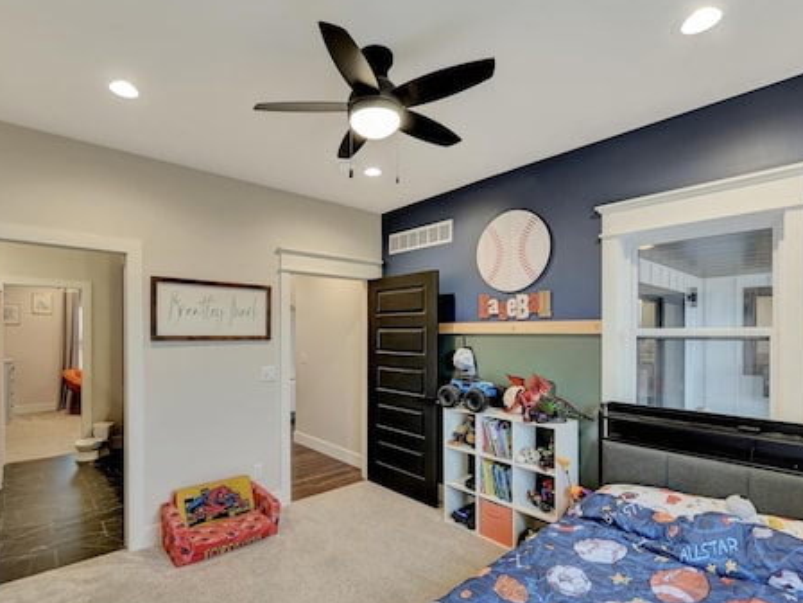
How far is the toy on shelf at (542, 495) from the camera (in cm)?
279.9
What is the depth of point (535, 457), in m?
2.812
